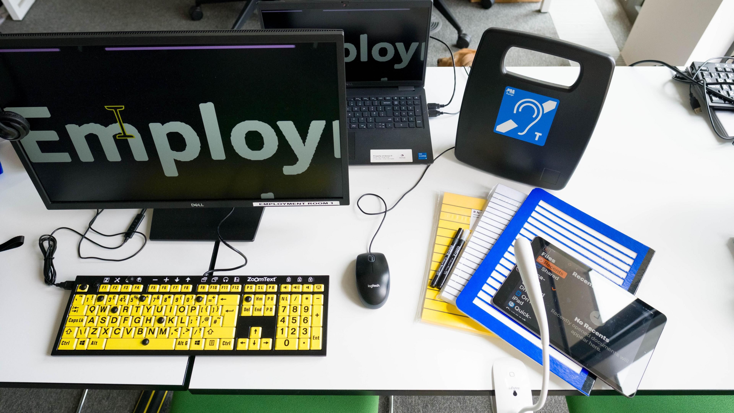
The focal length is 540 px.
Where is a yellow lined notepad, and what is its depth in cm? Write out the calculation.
Location: (444, 235)
Edge pixels: (445, 326), (456, 194)
Size in pixels = sqrt((456 - 445)**2 + (326 - 194)**2) = 132 px
Real size ~ 23.7 cm
Depth = focal length * real size / size in pixels = 540 * 23.7 / 132 = 97.0 cm
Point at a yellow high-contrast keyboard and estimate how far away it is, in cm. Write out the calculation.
Location: (194, 315)
Edge pixels: (62, 322), (326, 311)
Size in pixels = sqrt((326 - 62)**2 + (322 - 311)**2) = 264 px
Real size ~ 41.6 cm
Depth = focal length * real size / size in pixels = 540 * 41.6 / 264 = 85.1 cm
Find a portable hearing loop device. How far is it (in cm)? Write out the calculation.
Location: (530, 111)
Edge pixels: (478, 168), (587, 48)
Size in pixels = sqrt((587 - 478)**2 + (168 - 48)**2) = 162 px
Real size ~ 29.2 cm
Depth = focal length * real size / size in pixels = 540 * 29.2 / 162 = 97.3 cm
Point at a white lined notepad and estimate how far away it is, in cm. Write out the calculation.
Location: (482, 238)
Edge pixels: (444, 300), (511, 188)
Size in pixels = sqrt((511 - 444)**2 + (300 - 188)**2) = 131 px
Real size ~ 23.2 cm
Depth = focal length * real size / size in pixels = 540 * 23.2 / 131 = 95.6 cm
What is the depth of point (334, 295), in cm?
88.5
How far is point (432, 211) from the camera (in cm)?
100.1
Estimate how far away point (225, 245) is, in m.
0.95
